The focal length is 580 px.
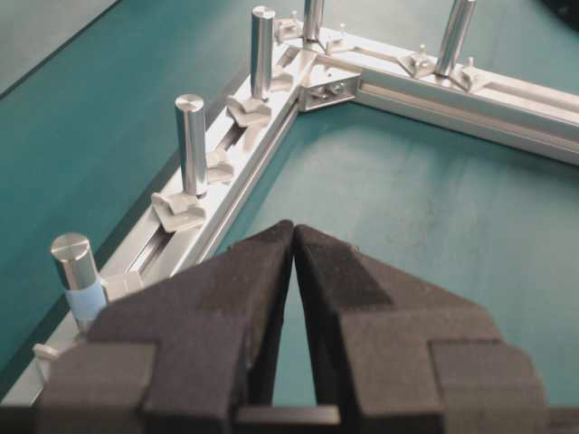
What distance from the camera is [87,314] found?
7.97 inches

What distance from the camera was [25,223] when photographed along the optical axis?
0.30 meters

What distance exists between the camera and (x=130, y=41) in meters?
0.42

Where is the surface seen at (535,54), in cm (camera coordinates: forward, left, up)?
(44.2, -19.7, 12.3)

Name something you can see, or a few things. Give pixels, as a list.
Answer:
- blue band [85, 304]

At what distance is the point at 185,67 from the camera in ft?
1.31

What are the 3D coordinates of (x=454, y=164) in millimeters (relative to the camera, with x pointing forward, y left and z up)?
(348, -106, 30)

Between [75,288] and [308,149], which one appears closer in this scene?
[75,288]

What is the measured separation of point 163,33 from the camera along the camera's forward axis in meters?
0.43

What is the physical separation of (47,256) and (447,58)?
0.26 meters

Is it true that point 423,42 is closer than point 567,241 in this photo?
No

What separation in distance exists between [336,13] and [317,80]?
0.428 feet

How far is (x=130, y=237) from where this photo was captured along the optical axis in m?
0.26

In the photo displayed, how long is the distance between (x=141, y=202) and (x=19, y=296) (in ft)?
0.26

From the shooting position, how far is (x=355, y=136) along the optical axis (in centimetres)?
36.0

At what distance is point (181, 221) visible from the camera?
0.856 feet

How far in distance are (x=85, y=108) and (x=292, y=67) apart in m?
0.13

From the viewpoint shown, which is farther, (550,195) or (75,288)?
(550,195)
